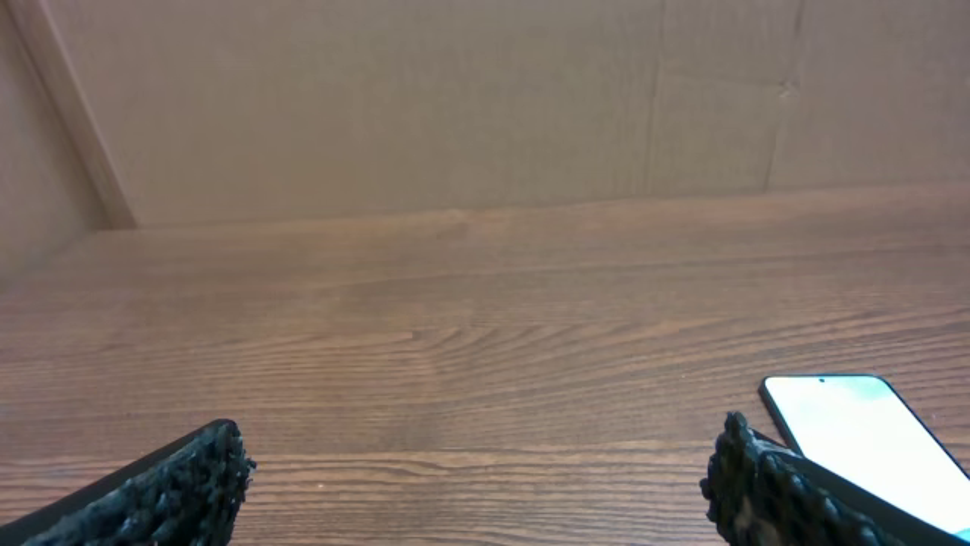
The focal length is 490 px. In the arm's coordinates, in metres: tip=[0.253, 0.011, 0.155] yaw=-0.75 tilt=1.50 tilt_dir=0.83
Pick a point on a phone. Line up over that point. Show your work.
Phone: pixel (846, 422)
Spot straight below the gripper: below the image
Gap right in the image ≈ 0.201 m
Gap up in the image ≈ 0.138 m
Image right, in the arm's axes = (cos(yaw), sin(yaw)) = (cos(-0.75), sin(-0.75)) = (0.732, -0.682)
Image up, in the arm's axes = (-sin(yaw), cos(yaw)) = (0.682, 0.732)
Move = gap right * image right + gap up * image up = 0.201 * (0.732, -0.682) + 0.138 * (0.682, 0.732) = (0.241, -0.036) m
Target = tip + move = (0.253, 0.011) + (0.241, -0.036) = (0.494, -0.025) m
Distance to move = sqrt(0.241^2 + (-0.036)^2) = 0.244 m
Lined up already (within 0.02 m)? 0.244 >= 0.02, so no
